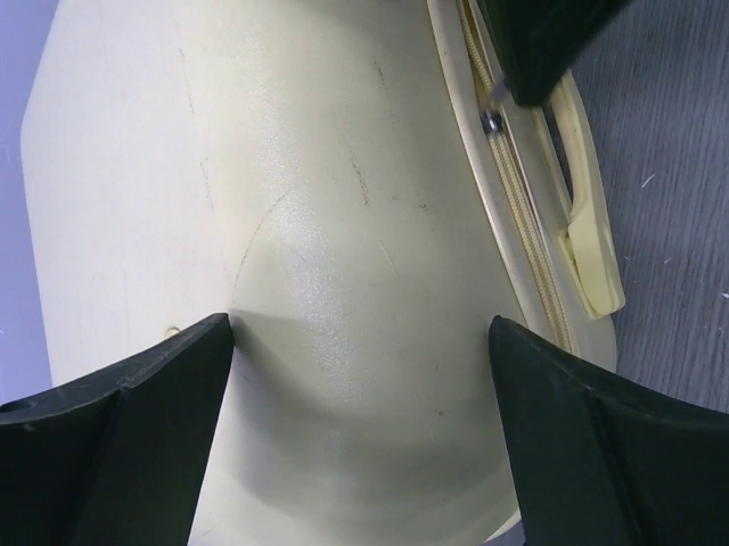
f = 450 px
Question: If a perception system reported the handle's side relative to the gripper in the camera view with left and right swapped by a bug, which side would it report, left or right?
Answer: Left.

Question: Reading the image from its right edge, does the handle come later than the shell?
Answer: No.

